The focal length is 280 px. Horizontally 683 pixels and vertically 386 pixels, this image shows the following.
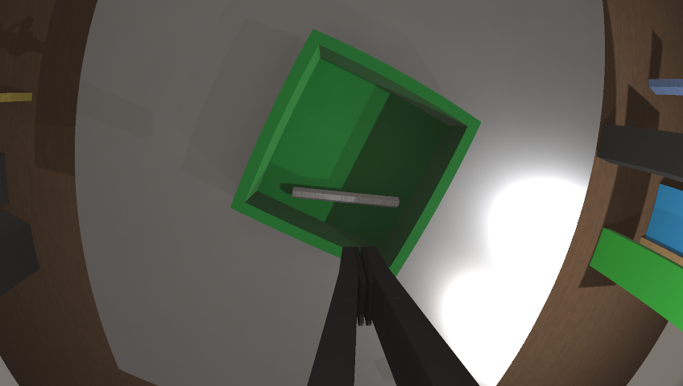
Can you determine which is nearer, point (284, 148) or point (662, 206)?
point (284, 148)

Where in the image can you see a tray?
(353, 151)

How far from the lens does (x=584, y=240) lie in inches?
43.76

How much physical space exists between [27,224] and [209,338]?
1881 mm

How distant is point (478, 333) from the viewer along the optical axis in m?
0.261

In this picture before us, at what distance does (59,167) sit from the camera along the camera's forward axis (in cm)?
90.7

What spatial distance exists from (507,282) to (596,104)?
21.6 cm

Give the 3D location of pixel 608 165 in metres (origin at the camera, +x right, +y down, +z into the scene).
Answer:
(1.399, -0.146, 1.019)

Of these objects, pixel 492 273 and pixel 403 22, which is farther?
pixel 492 273

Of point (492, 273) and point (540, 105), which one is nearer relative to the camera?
point (540, 105)

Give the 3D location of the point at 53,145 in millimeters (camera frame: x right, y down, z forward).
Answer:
(-1431, -238, 878)

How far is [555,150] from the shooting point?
8.48 inches

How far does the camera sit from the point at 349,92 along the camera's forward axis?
0.196 metres

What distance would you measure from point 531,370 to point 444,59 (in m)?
2.094

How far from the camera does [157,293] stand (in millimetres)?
234

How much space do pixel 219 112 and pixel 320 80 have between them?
0.264 ft

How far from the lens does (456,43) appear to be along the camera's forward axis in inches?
7.54

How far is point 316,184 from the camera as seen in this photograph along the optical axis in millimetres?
211
